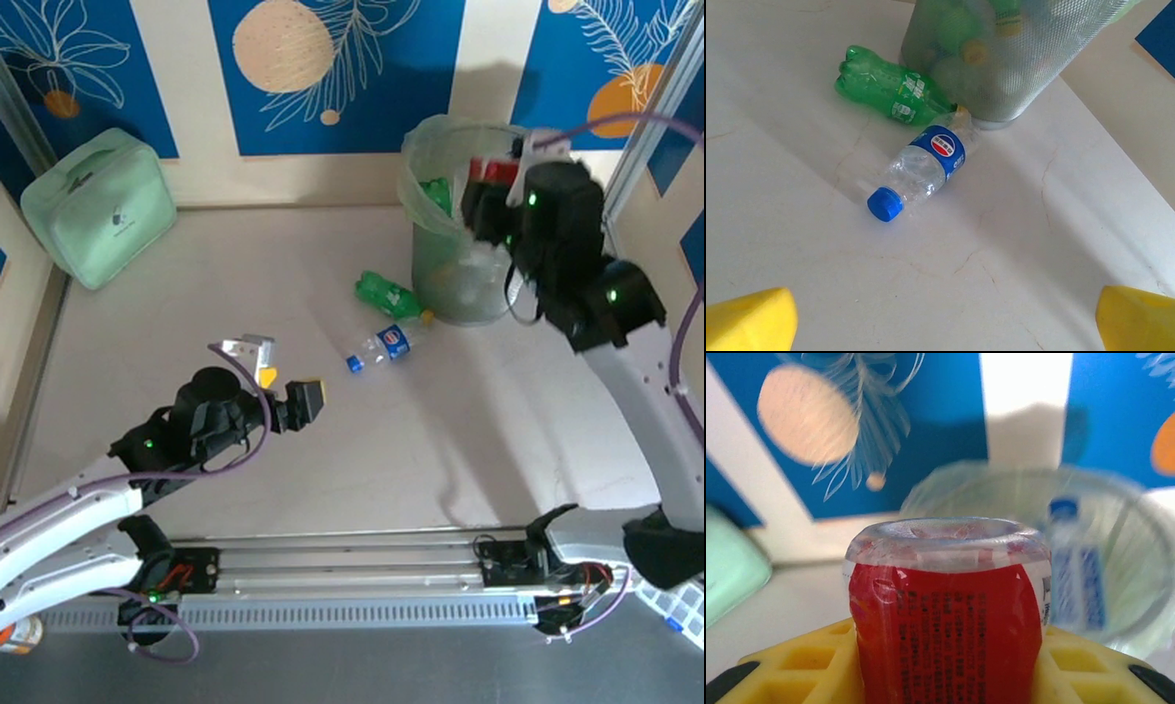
i need the depth for the blue cap @ <886, 204>
A rough figure will do. Spell it out. -> thirty centimetres
Compute the depth of the bin wall @ <1024, 43> in camera coordinates. A rough figure will do. Spell it out. -> thirty-six centimetres
Give me the depth of the green bottle @ <891, 88>. A rough figure will do. Spell it out. -> thirty-seven centimetres
